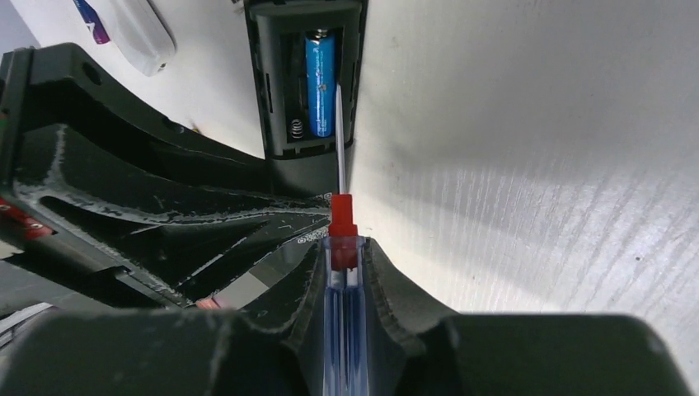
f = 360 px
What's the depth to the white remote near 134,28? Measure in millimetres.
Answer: Around 210 mm.
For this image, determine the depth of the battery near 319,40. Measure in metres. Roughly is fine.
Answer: Around 0.12 m.
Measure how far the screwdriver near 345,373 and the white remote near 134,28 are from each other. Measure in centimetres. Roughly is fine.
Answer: Around 22 cm.
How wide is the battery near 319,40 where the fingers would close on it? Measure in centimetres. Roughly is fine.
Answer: Around 1 cm.
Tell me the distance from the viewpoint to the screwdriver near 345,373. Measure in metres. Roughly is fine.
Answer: Around 0.12 m.
